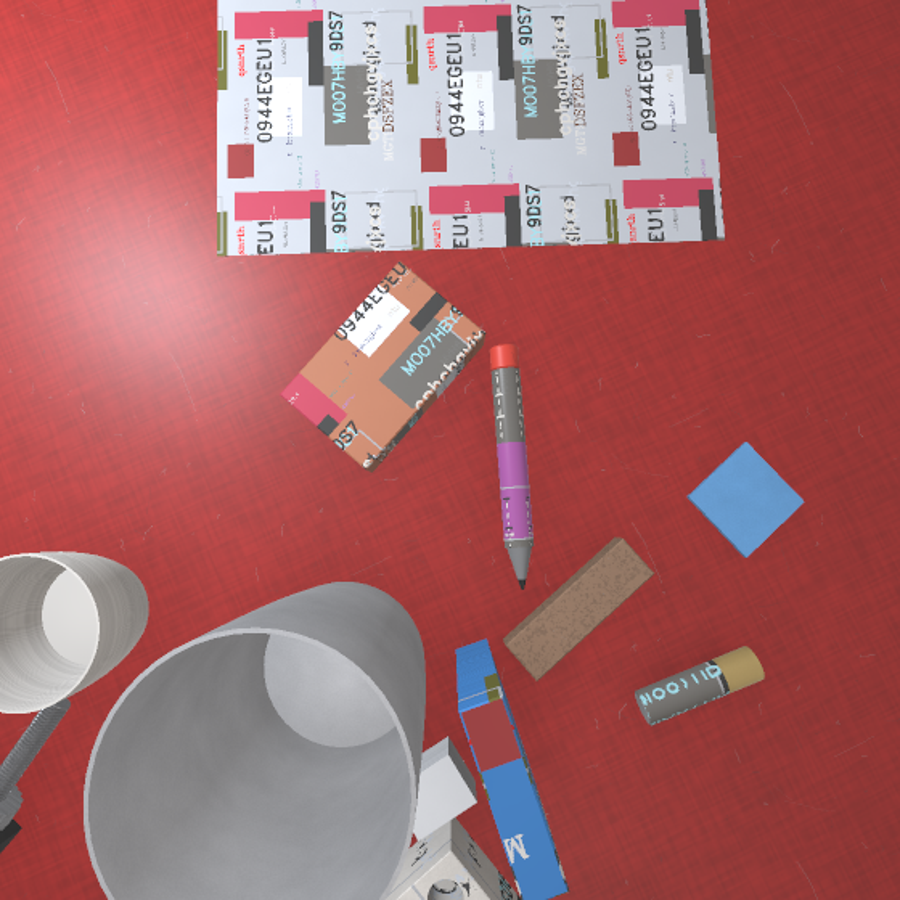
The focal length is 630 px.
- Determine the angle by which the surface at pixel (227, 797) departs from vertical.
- Roughly 1°
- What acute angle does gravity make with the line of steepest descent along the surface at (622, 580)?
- Roughly 90°
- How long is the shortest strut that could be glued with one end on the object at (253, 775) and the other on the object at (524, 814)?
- Roughly 1.4 cm
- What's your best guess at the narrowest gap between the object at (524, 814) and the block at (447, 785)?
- Roughly 1.3 cm
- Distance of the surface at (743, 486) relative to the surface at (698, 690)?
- Roughly 11.3 cm
